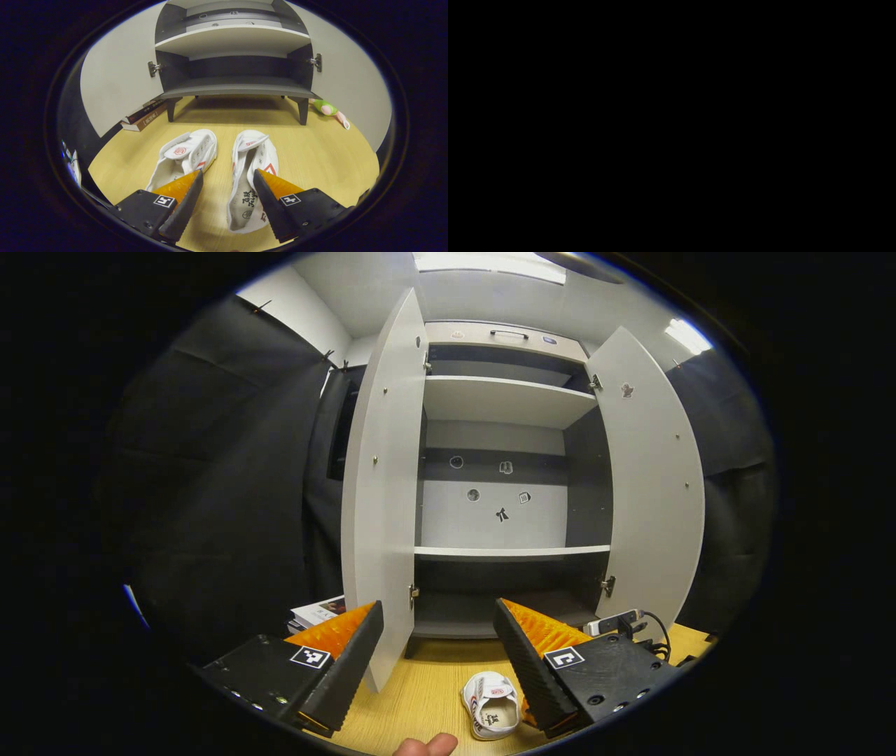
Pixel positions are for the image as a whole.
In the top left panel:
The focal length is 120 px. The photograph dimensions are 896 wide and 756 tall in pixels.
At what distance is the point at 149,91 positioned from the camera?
0.242 m

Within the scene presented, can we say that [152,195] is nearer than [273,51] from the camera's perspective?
Yes

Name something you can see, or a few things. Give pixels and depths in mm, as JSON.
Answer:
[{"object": "wooden floor", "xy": [315, 157], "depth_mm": 194}, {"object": "shoe cabinet", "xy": [238, 87], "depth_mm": 252}]

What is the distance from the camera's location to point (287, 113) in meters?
0.369

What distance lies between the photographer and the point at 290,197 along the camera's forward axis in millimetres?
64

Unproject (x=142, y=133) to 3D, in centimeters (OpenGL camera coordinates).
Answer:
(-30.7, -2.1, -33.8)

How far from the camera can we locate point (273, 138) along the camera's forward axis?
26.8 cm

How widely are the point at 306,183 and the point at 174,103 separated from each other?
436mm

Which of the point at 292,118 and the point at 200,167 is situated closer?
the point at 200,167

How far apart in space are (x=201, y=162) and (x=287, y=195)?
0.143m

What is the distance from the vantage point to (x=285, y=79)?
35.2cm

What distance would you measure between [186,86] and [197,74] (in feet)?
0.656

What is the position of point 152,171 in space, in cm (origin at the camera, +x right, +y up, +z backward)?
(-16.9, -11.6, -20.6)

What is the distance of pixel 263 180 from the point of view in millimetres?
112

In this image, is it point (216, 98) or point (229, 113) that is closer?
point (229, 113)

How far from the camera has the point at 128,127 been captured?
0.354 metres

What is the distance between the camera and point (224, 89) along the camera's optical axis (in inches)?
9.79

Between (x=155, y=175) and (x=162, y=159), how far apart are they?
0.108 feet
